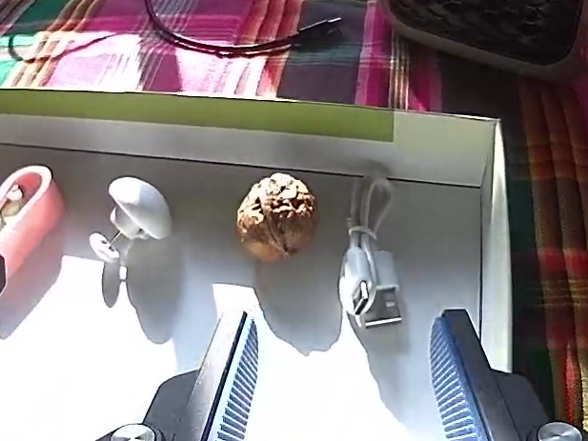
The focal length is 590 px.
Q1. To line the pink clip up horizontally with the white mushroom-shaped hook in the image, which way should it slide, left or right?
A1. Right

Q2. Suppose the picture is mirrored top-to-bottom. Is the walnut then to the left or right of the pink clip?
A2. Right

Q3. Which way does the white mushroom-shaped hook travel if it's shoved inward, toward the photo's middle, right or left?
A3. Right

